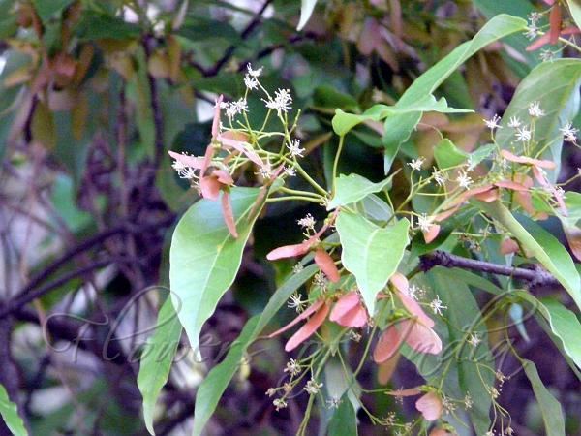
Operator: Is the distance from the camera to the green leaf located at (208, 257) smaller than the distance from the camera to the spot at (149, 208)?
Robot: yes
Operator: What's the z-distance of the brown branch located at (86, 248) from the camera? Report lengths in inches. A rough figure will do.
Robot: roughly 46 in
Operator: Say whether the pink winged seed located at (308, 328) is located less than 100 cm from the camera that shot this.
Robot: yes
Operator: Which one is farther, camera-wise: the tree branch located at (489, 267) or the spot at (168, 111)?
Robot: the spot at (168, 111)
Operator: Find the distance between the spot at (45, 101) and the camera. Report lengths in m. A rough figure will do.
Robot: roughly 0.93 m
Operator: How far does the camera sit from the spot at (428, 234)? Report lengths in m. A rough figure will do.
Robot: roughly 0.61 m
